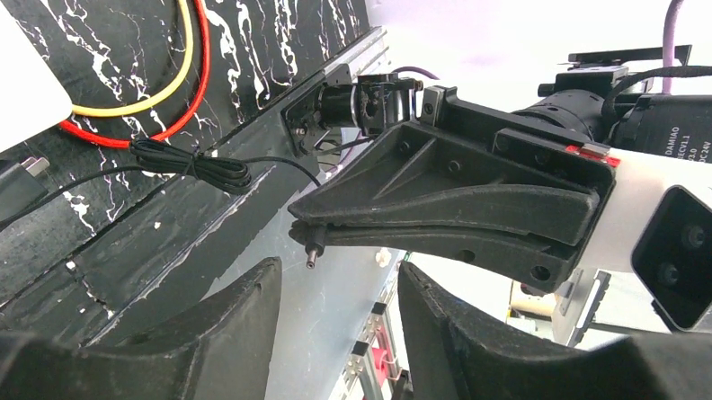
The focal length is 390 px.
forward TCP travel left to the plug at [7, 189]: 0.09 m
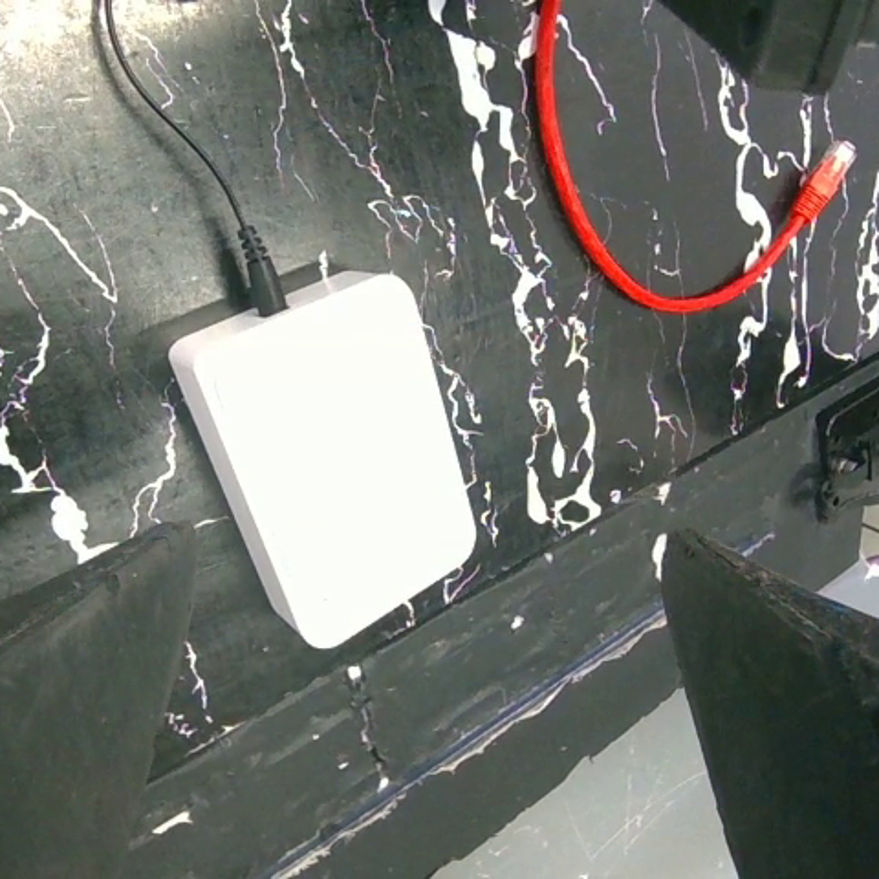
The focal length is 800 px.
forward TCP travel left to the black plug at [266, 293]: 0.09 m
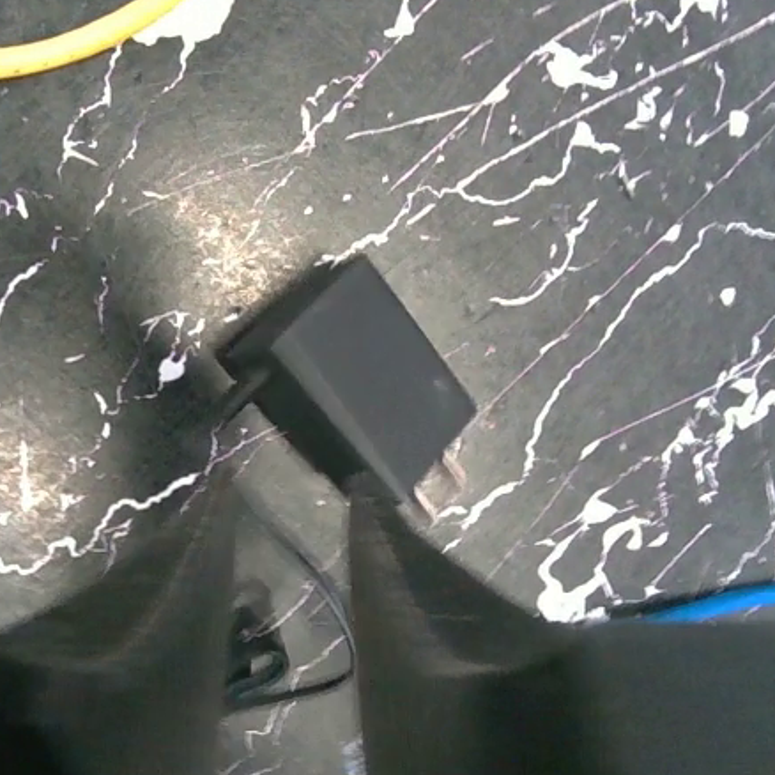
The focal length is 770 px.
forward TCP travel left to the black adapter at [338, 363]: 0.04 m
